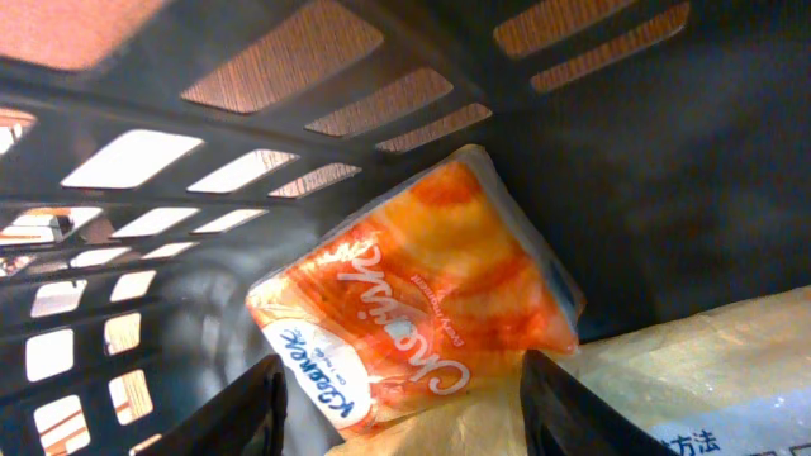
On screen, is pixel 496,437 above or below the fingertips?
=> below
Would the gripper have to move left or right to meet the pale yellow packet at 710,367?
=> right
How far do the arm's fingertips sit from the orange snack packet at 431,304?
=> 1.8 centimeters
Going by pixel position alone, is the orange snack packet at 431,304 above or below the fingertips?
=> above
